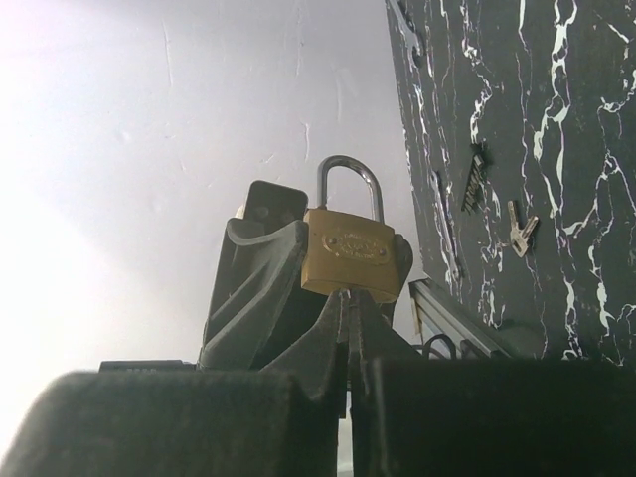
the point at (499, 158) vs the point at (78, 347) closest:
the point at (499, 158)
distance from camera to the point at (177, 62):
65.8 centimetres
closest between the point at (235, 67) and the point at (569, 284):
the point at (569, 284)
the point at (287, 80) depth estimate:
66.9 centimetres
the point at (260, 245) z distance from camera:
20.6 centimetres
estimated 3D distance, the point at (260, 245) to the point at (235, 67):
53.4 centimetres
